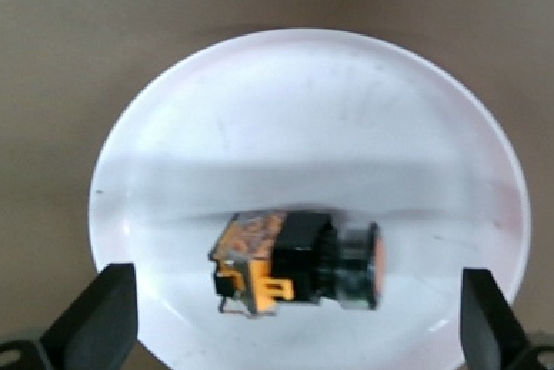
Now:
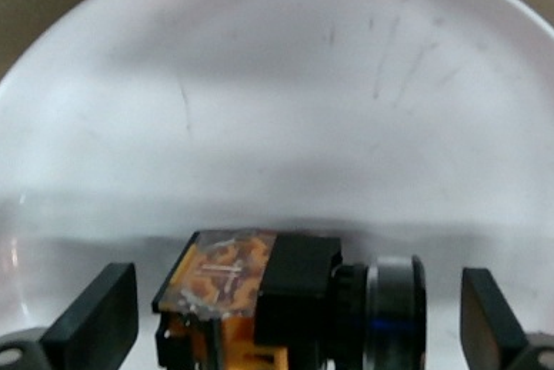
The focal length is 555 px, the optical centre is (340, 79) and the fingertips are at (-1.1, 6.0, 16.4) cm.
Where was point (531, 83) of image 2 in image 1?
[447, 103]
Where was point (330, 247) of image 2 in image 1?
[321, 220]
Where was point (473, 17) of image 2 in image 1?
[400, 64]
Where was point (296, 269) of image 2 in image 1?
[296, 234]
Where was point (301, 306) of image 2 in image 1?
[298, 255]
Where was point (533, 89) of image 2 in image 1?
[448, 107]
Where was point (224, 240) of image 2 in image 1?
[254, 217]
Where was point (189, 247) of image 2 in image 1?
[232, 223]
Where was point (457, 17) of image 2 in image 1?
[392, 64]
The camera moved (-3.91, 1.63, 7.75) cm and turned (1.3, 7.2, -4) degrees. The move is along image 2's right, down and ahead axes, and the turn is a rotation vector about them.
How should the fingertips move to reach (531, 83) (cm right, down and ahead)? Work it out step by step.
Same point in image 1: (447, 103)
Lens distortion: small
Corrected for the turn = (447, 103) rotated by (-1.3, -7.2, 4) degrees = (374, 120)
Disparity in x = 374 − 531 = -157 px
Pixels from centre = 374 − 340 = 34 px
Depth = (focal length × move right − pixels from centre × move ahead) / disparity = (555 × (-3.91) − 34 × 7.75) / (-157) = (-2170.05 − 263.5) / (-157) = -2433.55 / (-157) = 15.5 cm
Right of the camera = (x − centre x) × depth / focal length = (531 − 340) × 15.5 / 555 = 5.3 cm
Down from the camera = (y − centre y) × depth / focal length = (83 − 79) × 15.5 / 555 = 0.1 cm
From the fingertips = (right, down, depth) − fingertips = (5.3, 0.1, 15.5) − (-1.1, 6.0, 16.4) = (6.4, -5.9, -0.9) cm
Between the fingers? no
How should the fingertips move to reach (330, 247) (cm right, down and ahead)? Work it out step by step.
Same point in image 1: (321, 220)
Lens distortion: small
Corrected for the turn = (321, 220) rotated by (-1.3, -7.2, 4) degrees = (240, 231)
Disparity in x = 240 − 330 = -90 px
Pixels from centre = 240 − 340 = -100 px
Depth = (focal length × move right − pixels from centre × move ahead) / disparity = (555 × (-3.91) − (-100) × 7.75) / (-90) = (-2170.05 − (-775)) / (-90) = -1395.05 / (-90) = 15.5 cm
Right of the camera = (x − centre x) × depth / focal length = (330 − 340) × 15.5 / 555 = -0.3 cm
Down from the camera = (y − centre y) × depth / focal length = (247 − 79) × 15.5 / 555 = 4.7 cm
From the fingertips = (right, down, depth) − fingertips = (-0.3, 4.7, 15.5) − (-1.1, 6.0, 16.4) = (0.8, -1.3, -0.9) cm
Between the fingers? maybe
